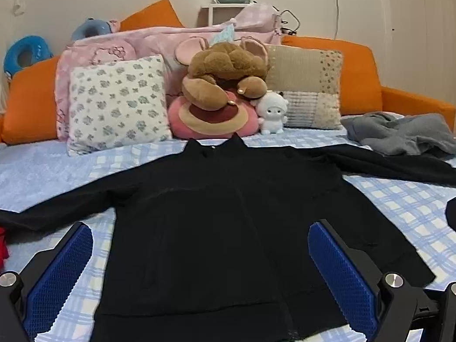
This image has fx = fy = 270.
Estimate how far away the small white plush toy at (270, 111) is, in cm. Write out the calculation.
Physical size ~ 12.7 cm
Edge pixels: (257, 115), (288, 108)
Apparent size = sqrt((288 - 257)**2 + (115 - 108)**2) = 32 px
Distance = focal length * physical size / apparent size = 270 * 12.7 / 32 = 107.2 cm
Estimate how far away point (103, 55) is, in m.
1.125
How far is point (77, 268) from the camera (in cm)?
9.4
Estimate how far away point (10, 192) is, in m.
0.655
